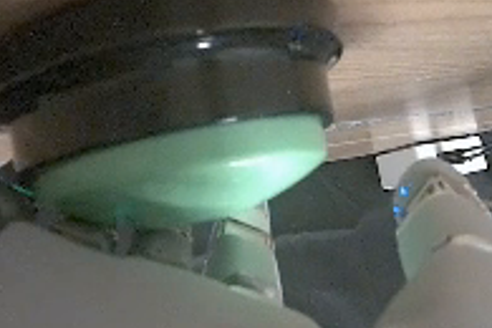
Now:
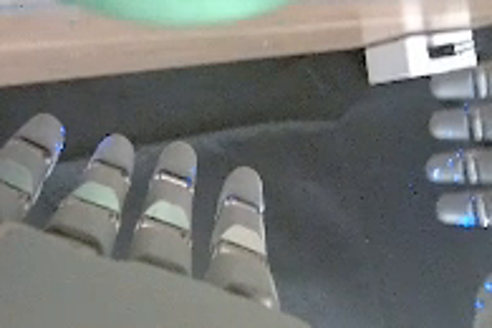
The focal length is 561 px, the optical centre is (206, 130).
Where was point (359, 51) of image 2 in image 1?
[371, 158]
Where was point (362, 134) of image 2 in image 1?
[378, 242]
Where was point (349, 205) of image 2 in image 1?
[370, 315]
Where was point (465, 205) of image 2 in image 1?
out of view
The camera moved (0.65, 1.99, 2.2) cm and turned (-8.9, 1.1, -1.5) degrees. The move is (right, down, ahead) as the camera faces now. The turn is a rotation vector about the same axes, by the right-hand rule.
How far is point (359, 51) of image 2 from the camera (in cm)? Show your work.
Match in image 1: (371, 158)
Lens distortion: small, but non-square pixels can throw off triangulation
Depth by eye ≈ 74.3 cm
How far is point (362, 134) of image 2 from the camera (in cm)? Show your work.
Match in image 1: (378, 242)
Lens distortion: small, but non-square pixels can throw off triangulation
Depth by eye ≈ 71.2 cm
